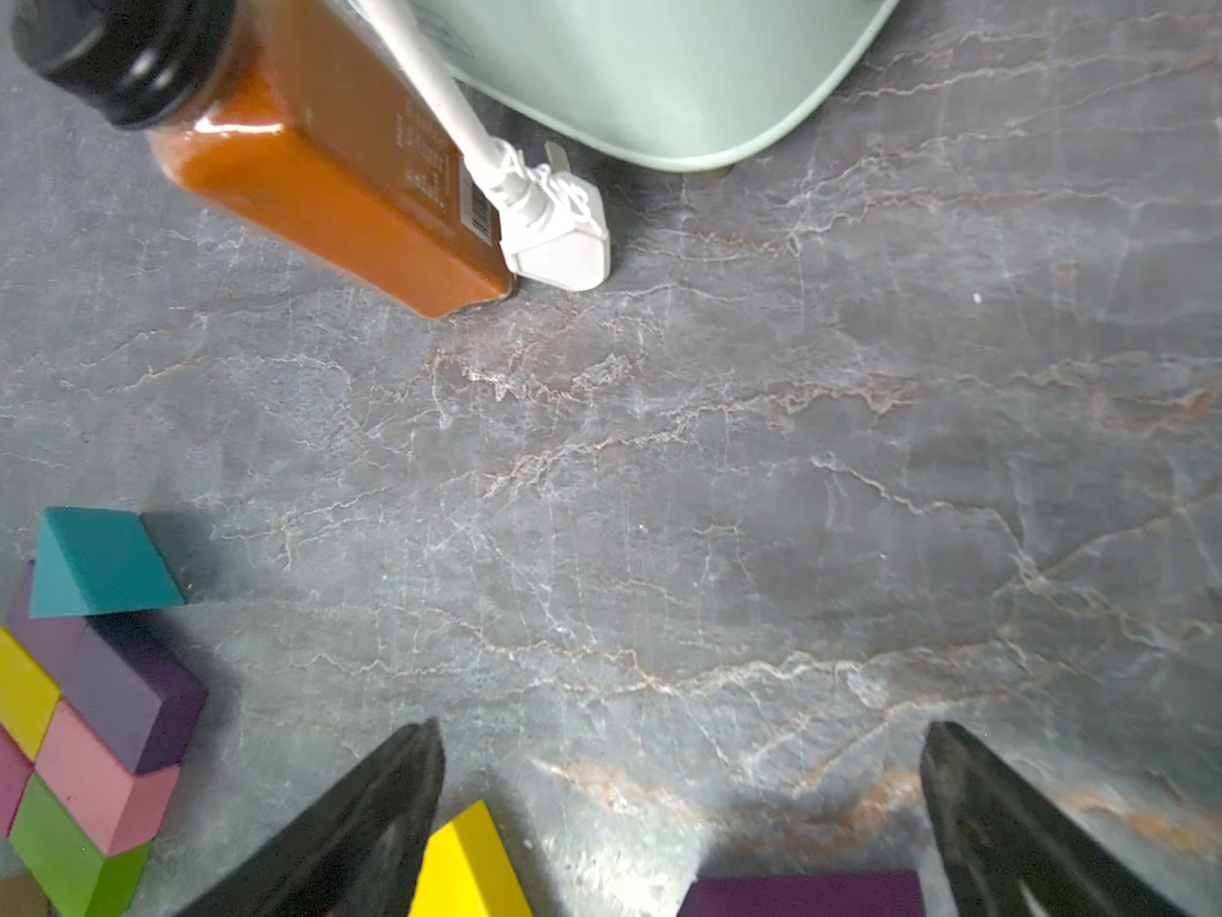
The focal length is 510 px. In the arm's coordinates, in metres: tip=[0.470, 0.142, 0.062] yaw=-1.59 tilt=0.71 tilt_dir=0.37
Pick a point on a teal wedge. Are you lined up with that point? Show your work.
Teal wedge: pixel (98, 558)
Going straight down, the gripper lands at: (741, 686)
Error right in the image ~ -0.260 m
Error up in the image ~ 0.030 m
Image right, in the arm's axes = (cos(yaw), sin(yaw)) = (cos(-1.59), sin(-1.59)) = (-0.019, -1.000)
Image up, in the arm's axes = (-sin(yaw), cos(yaw)) = (1.000, -0.019)
Move = error right * image right + error up * image up = -0.260 * (-0.019, -1.000) + 0.030 * (1.000, -0.019) = (0.035, 0.259) m
New position = tip + move = (0.470, 0.142) + (0.035, 0.259) = (0.505, 0.401) m
Distance to move = sqrt(0.035**2 + 0.259**2) = 0.261 m
Lined up (within 0.02 m)? 0.261 >= 0.02, so no
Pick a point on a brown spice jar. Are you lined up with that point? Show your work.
Brown spice jar: pixel (305, 151)
Going straight down, the gripper lands at: (741, 686)
Error right in the image ~ -0.081 m
Error up in the image ~ 0.115 m
Image right, in the arm's axes = (cos(yaw), sin(yaw)) = (cos(-1.59), sin(-1.59)) = (-0.019, -1.000)
Image up, in the arm's axes = (-sin(yaw), cos(yaw)) = (1.000, -0.019)
Move = error right * image right + error up * image up = -0.081 * (-0.019, -1.000) + 0.115 * (1.000, -0.019) = (0.117, 0.079) m
New position = tip + move = (0.470, 0.142) + (0.117, 0.079) = (0.587, 0.221) m
Distance to move = sqrt(0.117**2 + 0.079**2) = 0.141 m
Lined up (within 0.02 m)? 0.141 >= 0.02, so no
